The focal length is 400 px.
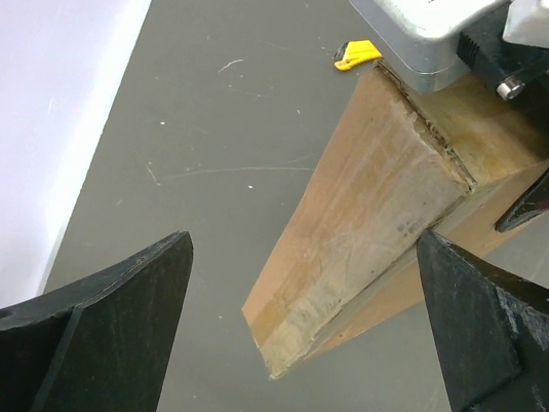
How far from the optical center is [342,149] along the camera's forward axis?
174 mm

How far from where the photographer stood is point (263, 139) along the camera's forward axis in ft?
1.712

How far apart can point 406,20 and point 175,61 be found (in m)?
0.577

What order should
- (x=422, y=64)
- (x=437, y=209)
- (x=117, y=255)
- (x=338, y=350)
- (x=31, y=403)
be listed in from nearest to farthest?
(x=31, y=403)
(x=422, y=64)
(x=437, y=209)
(x=338, y=350)
(x=117, y=255)

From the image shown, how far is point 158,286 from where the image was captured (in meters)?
0.121

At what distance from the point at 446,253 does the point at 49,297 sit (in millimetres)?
104

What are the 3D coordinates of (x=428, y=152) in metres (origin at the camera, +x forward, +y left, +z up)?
(0.132, -0.052, 0.018)

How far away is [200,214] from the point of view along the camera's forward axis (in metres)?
0.553

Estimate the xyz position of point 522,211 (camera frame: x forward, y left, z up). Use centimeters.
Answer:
(18.7, -12.1, -0.3)

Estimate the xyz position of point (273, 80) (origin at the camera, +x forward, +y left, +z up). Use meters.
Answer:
(0.525, 0.001, 0.166)

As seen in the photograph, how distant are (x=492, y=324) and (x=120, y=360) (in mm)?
86

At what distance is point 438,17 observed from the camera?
88mm

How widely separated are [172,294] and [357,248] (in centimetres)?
8.8

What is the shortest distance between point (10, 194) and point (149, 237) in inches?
8.87

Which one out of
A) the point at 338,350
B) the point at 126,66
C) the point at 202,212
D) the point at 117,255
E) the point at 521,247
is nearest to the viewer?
the point at 521,247

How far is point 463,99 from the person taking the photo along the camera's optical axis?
0.463ft

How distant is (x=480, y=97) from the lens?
14.4 centimetres

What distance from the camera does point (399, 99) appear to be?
0.138 meters

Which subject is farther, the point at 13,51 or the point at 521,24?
the point at 13,51

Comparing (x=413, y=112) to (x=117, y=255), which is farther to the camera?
(x=117, y=255)

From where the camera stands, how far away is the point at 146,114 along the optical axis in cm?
62.4

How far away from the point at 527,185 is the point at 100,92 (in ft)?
2.163

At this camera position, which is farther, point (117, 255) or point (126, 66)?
point (126, 66)
